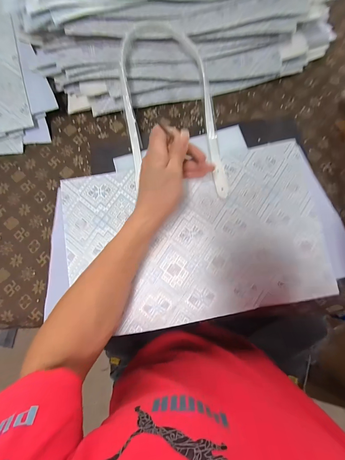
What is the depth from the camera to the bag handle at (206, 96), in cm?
40.7
